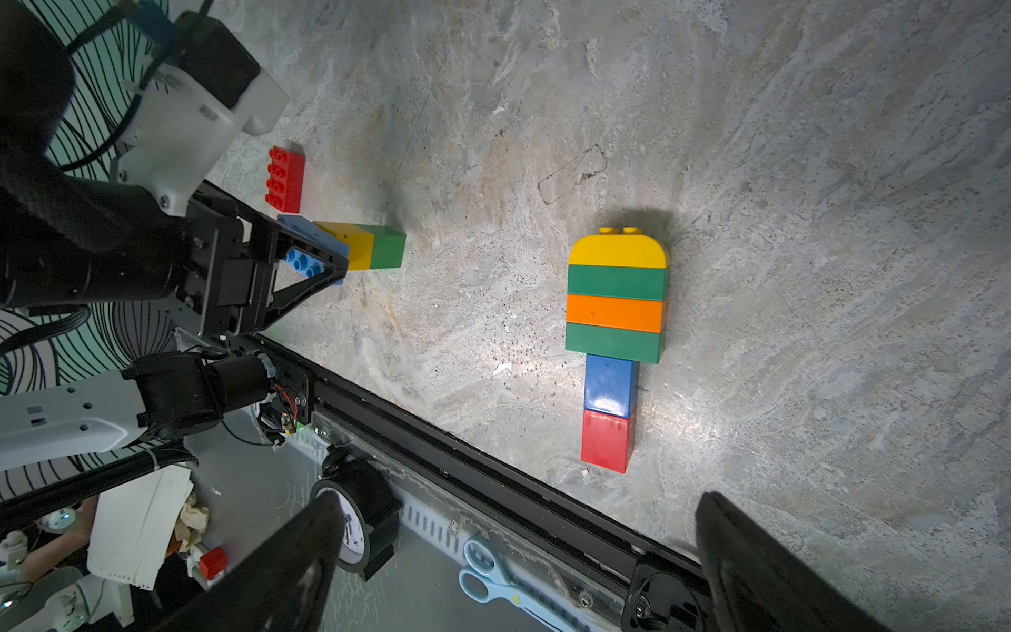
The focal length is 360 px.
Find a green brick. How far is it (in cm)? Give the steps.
Position in the image: (640, 284)
Edge pixels: (568, 281), (666, 284)
Span in pixels = sqrt((666 - 568)**2 + (284 - 281)**2) = 98 px
Actual span ~ 6.3 cm
Distance from the camera = focal length * actual span / span in pixels = 360 * 6.3 / 98 = 23.1 cm
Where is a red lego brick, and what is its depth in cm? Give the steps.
Position in the image: (608, 433)
Edge pixels: (606, 467), (609, 415)
Span in pixels = sqrt((609 - 606)**2 + (467 - 415)**2) = 52 px
Actual span ~ 3.7 cm
Distance from the camera = focal length * actual span / span in pixels = 360 * 3.7 / 52 = 25.6 cm
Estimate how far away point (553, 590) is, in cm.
32.0
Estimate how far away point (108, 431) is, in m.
0.330
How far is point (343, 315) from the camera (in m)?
0.417
